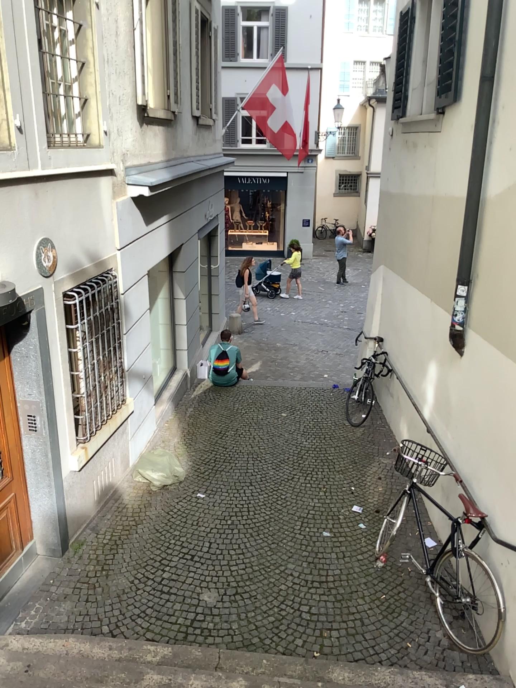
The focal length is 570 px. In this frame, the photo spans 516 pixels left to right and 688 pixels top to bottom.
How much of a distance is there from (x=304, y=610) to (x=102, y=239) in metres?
3.42

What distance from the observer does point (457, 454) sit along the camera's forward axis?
183 inches

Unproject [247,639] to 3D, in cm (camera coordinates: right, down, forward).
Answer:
(-7, 207, 389)

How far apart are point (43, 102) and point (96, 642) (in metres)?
3.98

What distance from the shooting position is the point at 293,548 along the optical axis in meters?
5.00

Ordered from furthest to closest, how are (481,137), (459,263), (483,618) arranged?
1. (459,263)
2. (481,137)
3. (483,618)

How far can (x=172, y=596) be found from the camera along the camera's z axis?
4383 millimetres

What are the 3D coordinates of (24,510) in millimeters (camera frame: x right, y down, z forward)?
(-1847, 1383, 4527)

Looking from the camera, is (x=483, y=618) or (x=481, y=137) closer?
(x=483, y=618)

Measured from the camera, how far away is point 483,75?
13.8 feet

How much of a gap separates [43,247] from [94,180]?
1014 millimetres

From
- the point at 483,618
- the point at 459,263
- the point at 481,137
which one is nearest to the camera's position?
the point at 483,618

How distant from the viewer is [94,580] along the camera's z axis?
14.9ft

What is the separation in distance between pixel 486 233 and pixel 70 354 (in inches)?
134

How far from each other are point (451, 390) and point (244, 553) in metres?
2.25

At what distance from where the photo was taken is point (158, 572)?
4.66m

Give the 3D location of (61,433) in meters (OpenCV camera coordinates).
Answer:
(-1.54, 0.76, 4.51)

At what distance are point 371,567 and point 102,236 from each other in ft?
11.9

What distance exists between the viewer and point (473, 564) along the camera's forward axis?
13.7 feet

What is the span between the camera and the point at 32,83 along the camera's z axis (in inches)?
146

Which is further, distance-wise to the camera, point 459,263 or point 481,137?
point 459,263

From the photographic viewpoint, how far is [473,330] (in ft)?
15.0
